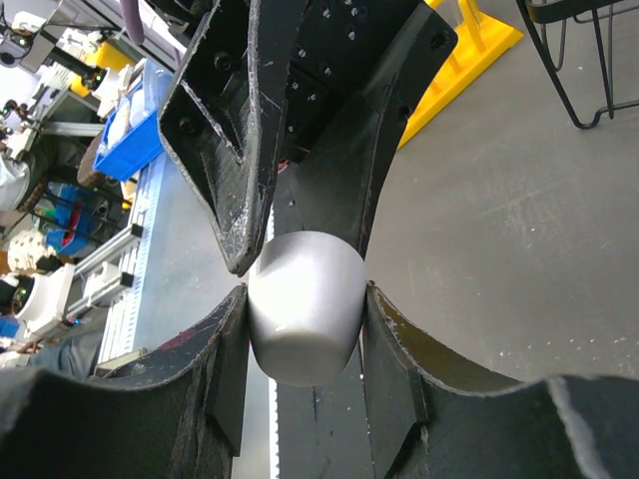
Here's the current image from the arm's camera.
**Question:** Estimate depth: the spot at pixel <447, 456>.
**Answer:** 2.4 inches

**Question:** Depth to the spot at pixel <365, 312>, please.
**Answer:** 5.4 inches

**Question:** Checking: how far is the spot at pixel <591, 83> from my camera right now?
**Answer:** 14.1 inches

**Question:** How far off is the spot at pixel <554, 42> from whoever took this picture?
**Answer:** 15.6 inches

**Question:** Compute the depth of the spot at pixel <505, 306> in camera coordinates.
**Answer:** 13.1 inches

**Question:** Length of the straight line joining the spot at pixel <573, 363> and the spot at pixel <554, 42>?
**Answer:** 12.6 inches

